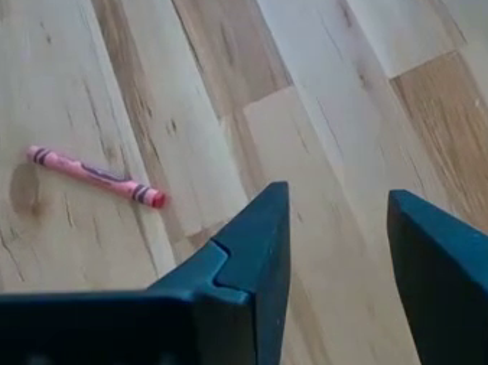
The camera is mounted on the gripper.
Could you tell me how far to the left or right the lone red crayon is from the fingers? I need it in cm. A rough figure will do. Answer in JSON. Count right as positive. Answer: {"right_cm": -12}
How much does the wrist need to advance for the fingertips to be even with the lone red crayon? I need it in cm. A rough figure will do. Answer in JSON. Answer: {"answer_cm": 12}
